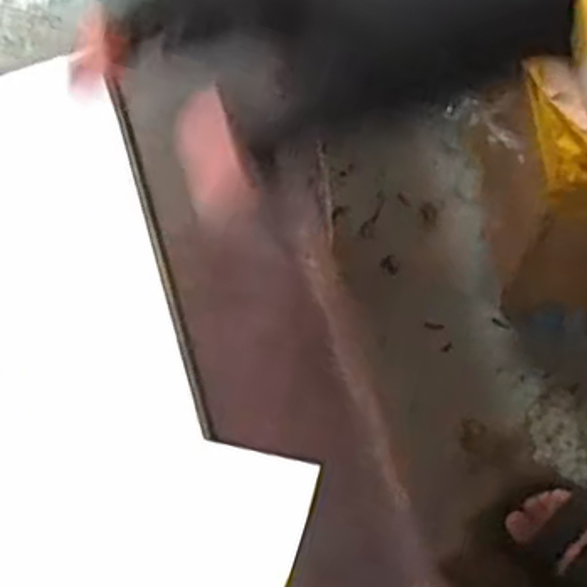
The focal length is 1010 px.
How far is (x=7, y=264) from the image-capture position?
1.652 feet

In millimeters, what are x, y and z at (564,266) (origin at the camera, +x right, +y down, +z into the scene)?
(335, -34, 1233)

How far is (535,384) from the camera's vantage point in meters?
1.229

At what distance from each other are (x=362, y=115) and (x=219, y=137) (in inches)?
1.85

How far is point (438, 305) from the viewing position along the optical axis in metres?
1.245

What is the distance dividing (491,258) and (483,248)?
0.016 meters

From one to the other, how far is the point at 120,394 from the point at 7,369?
5.8 cm

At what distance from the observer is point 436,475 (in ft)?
3.955

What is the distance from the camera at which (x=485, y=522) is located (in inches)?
46.65

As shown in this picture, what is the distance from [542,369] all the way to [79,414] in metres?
0.843

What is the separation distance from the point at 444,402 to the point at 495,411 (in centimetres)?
6.1

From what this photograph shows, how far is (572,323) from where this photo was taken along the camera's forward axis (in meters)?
1.235

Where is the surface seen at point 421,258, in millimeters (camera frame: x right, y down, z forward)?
(159, -44, 1247)

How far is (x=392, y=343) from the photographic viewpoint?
1.247 meters

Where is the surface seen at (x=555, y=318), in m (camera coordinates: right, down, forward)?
(0.324, 0.030, 1.236)

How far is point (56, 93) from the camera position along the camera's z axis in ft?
1.683

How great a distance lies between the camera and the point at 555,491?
1.142 meters
